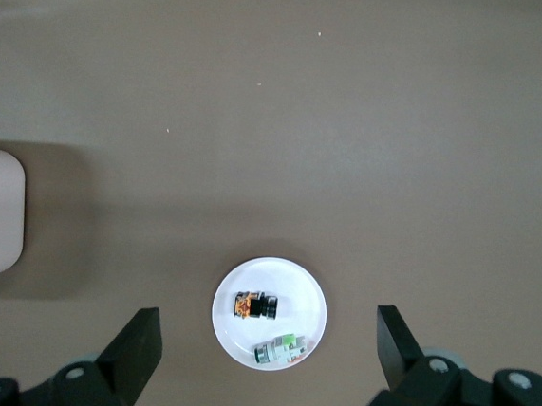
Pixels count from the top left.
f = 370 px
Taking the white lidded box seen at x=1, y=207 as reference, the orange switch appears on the right side in the photo.
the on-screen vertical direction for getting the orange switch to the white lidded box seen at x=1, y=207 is up
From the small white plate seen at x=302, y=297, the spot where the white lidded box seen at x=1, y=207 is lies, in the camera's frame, 43.6 centimeters left, 15.2 centimeters up and 7.4 centimeters back.
